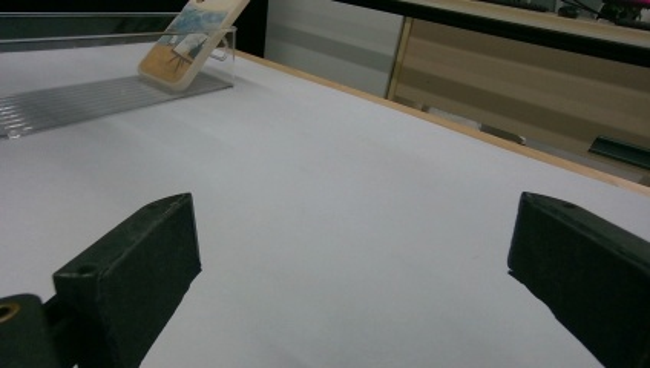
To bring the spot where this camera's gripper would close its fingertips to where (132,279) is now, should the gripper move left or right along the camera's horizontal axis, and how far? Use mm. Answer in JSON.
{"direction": "left", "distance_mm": 45}

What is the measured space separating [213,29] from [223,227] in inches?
11.03

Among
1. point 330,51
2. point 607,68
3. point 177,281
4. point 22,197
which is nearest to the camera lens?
point 177,281

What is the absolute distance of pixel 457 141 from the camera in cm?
39.0

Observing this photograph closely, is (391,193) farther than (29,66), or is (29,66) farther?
(29,66)

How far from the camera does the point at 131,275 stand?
0.063 m

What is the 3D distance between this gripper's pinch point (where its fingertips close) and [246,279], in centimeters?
10.2

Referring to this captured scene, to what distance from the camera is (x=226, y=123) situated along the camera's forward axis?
0.348 meters

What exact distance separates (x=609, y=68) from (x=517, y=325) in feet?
4.271

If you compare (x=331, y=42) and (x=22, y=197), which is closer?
(x=22, y=197)

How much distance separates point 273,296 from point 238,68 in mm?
439

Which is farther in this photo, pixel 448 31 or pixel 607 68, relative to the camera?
pixel 448 31

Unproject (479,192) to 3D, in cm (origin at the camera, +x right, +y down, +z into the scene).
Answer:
(14.0, 0.8, 30.0)

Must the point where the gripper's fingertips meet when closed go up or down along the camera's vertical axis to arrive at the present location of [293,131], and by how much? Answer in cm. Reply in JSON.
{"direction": "up", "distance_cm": 6.2}

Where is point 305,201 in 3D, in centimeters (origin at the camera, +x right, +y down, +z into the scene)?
(-1.4, 1.4, 25.4)

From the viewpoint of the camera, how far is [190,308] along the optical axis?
0.167 m

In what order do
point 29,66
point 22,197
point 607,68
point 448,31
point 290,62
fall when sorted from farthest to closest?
point 290,62, point 448,31, point 607,68, point 29,66, point 22,197

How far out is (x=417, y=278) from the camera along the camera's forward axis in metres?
0.203

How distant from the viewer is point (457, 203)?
0.281 m

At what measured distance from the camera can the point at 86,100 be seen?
336mm

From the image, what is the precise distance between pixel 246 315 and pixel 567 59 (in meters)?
1.392

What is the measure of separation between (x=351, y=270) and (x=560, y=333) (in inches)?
4.67

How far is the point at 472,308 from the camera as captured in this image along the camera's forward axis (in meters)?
0.189

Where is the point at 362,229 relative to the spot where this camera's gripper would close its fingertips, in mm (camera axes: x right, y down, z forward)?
(18, 26, 124)

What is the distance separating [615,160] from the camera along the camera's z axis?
117.9cm

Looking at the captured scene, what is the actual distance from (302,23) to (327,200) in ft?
5.102

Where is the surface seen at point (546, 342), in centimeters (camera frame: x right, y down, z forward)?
(11.8, 8.5, 17.6)
